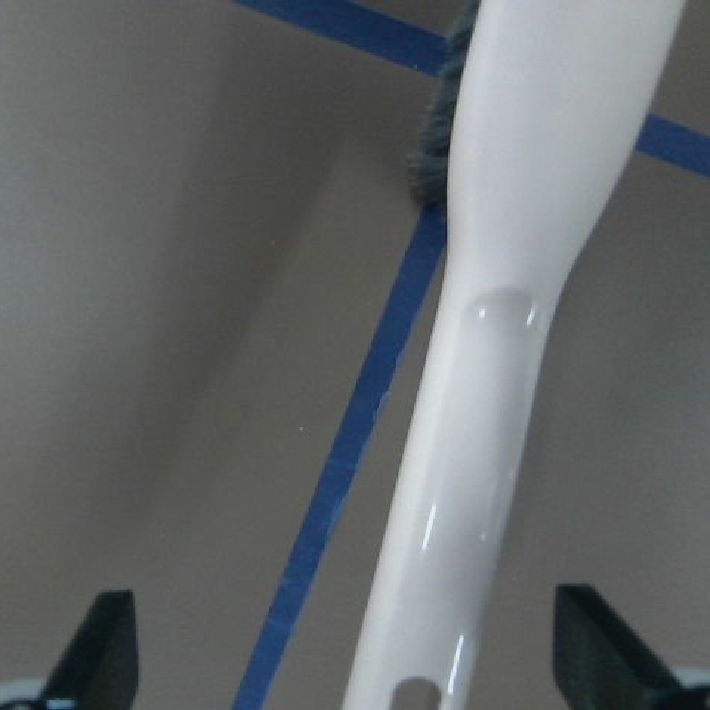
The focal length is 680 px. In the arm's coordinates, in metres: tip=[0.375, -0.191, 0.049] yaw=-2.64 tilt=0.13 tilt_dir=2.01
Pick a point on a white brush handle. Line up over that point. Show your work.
White brush handle: at (561, 74)
Where the gripper would land: (330, 499)
Error right in the image ~ 0.043 m
Error up in the image ~ 0.117 m
Image right, in the arm's axes = (cos(yaw), sin(yaw)) = (cos(-2.64), sin(-2.64)) = (-0.877, -0.481)
Image up, in the arm's axes = (-sin(yaw), cos(yaw)) = (0.481, -0.877)
Move = error right * image right + error up * image up = 0.043 * (-0.877, -0.481) + 0.117 * (0.481, -0.877) = (0.019, -0.123) m
Goal = tip + move = (0.375, -0.191) + (0.019, -0.123) = (0.394, -0.314) m
Distance to move = sqrt(0.019**2 + (-0.123)**2) = 0.124 m
Already lined up (within 0.02 m)? 0.124 >= 0.02, so no
